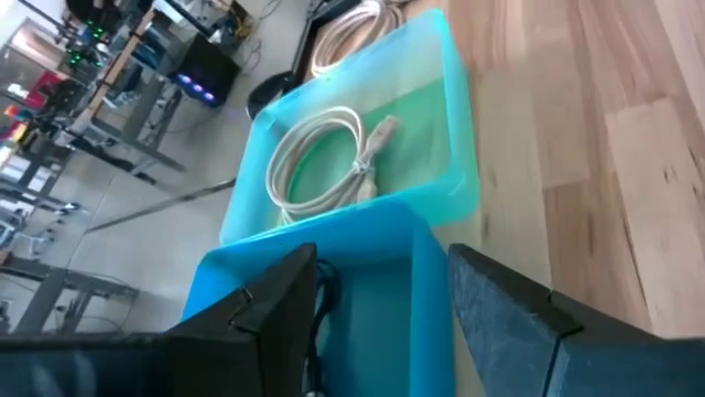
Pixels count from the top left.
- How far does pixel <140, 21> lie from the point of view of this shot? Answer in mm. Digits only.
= 3240
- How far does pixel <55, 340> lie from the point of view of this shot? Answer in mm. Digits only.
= 35
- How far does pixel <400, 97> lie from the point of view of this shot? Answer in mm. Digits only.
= 398
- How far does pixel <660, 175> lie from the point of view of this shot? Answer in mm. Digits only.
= 212
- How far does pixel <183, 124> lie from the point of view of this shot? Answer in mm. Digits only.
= 3629
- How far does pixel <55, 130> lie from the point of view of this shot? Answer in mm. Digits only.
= 2970
